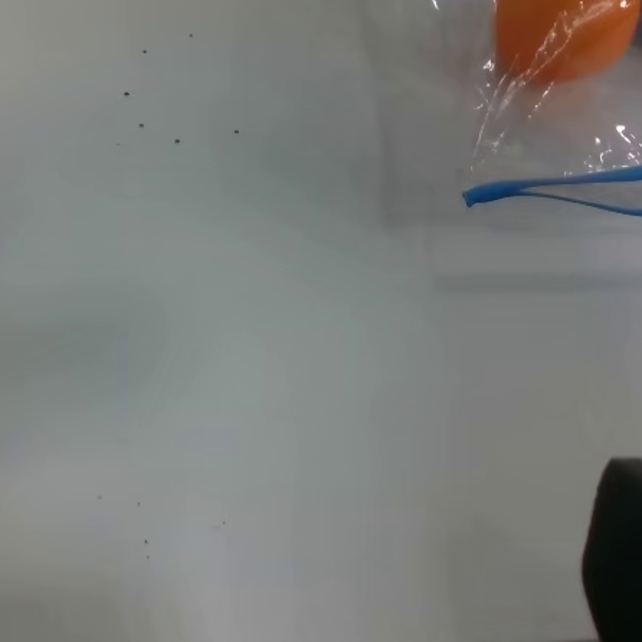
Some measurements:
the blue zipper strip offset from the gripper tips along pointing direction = 14.3 inches
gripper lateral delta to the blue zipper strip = Right: 5.8 inches
